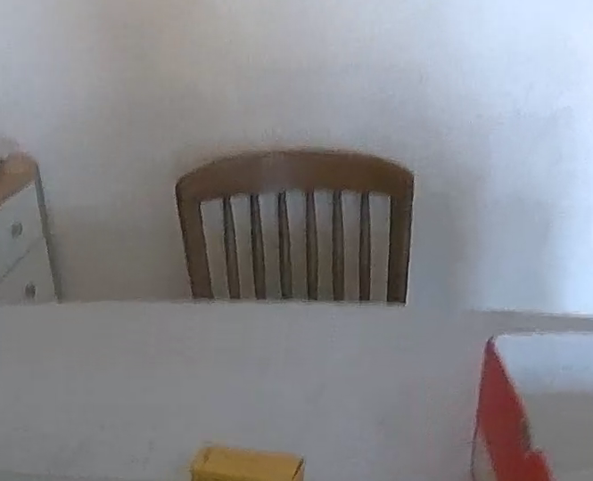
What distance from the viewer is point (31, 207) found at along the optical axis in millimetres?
1334

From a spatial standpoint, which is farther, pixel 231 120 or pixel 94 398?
pixel 231 120

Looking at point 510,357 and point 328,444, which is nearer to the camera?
point 510,357

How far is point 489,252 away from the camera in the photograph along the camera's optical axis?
141.4 cm

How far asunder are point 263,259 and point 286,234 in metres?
0.071

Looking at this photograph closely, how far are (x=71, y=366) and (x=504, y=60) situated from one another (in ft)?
3.431

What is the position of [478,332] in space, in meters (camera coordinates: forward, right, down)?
(0.653, 0.186, 0.088)

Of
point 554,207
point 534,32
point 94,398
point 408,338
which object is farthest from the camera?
point 554,207

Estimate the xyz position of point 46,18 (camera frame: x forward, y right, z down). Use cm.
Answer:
(127.3, -50.0, -48.8)

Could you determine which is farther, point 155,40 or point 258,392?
point 155,40

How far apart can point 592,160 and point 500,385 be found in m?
1.114

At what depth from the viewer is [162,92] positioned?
1.324 m

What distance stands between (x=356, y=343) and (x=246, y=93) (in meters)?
0.806

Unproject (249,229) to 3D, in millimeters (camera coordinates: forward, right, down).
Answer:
(1351, -95, -23)

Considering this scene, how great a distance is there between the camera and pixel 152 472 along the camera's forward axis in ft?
1.518

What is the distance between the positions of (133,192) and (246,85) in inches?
13.20

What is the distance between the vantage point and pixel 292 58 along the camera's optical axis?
1295 mm

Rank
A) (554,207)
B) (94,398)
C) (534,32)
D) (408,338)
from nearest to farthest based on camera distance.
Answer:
(94,398) → (408,338) → (534,32) → (554,207)

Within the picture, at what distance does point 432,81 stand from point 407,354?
82.5 cm

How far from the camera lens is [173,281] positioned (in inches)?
57.58

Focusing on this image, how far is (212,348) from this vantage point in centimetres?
63.9

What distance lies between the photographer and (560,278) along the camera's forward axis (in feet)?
4.674

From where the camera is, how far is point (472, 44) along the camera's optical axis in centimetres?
126.8
